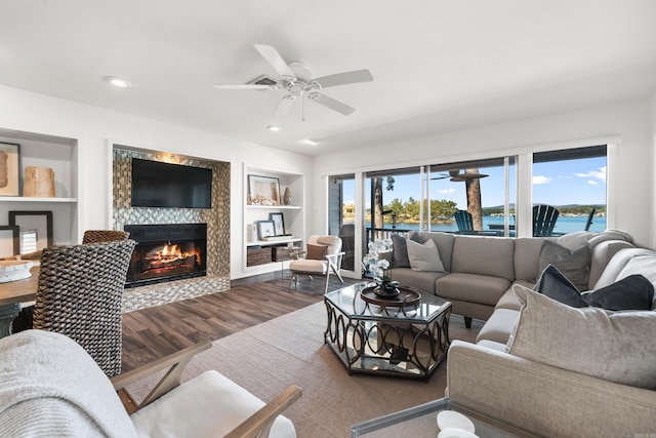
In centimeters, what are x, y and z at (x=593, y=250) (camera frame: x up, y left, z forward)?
(-31, -257, 278)

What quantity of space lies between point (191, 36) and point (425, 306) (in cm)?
278

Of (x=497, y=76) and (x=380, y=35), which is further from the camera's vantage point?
(x=497, y=76)

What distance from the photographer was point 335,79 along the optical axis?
2215 millimetres

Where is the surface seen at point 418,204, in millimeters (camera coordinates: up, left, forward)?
(245, -1551, 4914)

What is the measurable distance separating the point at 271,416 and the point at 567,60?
3217mm

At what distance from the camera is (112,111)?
3.50 m

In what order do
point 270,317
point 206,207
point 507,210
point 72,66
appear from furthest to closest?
point 206,207 → point 507,210 → point 270,317 → point 72,66

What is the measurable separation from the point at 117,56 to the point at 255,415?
280 centimetres

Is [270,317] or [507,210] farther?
[507,210]

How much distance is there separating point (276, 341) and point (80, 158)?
3003 millimetres

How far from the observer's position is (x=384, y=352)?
240cm

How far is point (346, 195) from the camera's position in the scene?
5.88 meters

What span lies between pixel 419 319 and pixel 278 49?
231cm

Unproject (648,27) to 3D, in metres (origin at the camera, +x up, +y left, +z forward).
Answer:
(1.29, -2.16, 1.93)

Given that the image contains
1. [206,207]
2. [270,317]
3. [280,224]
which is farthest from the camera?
[280,224]

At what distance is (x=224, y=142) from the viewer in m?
4.64

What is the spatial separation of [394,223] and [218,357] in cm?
375

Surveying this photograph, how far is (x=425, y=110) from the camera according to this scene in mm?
3506

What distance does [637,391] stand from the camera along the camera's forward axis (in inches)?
35.7

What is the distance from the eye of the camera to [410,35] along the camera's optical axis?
80.6 inches

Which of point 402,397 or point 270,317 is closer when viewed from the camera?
point 402,397

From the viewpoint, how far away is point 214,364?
2.34m
